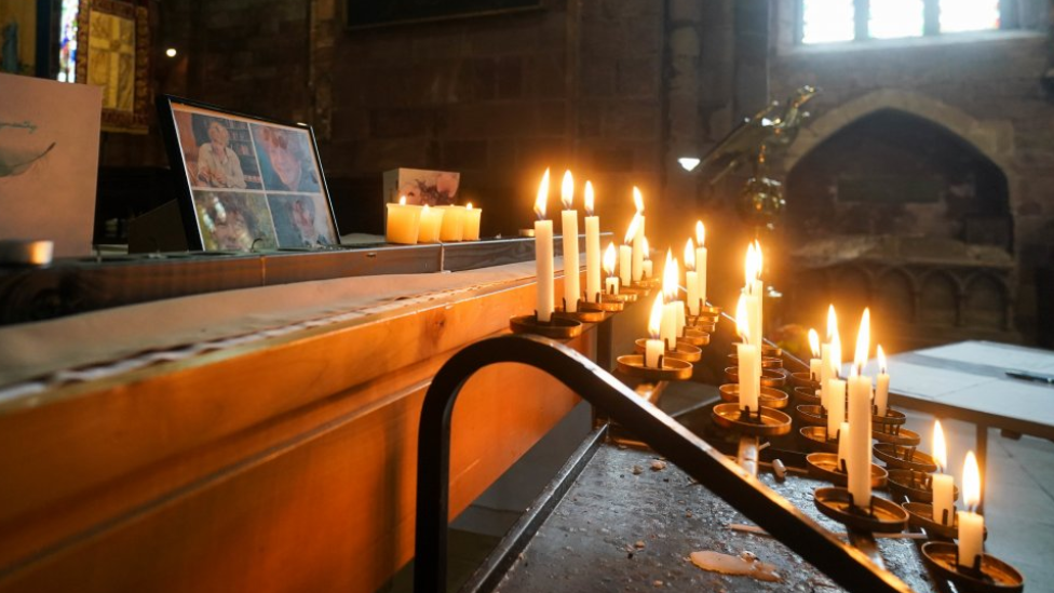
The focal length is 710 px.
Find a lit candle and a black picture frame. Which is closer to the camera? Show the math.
Lit candle: at (860, 421), depth ~ 60.2 cm
Black picture frame: at (245, 179), depth ~ 93.8 cm
Compare the depths: 60.2 < 93.8
Closer to the camera: lit candle
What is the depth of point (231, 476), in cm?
49.3
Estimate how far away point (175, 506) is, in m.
0.456
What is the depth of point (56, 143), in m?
0.705
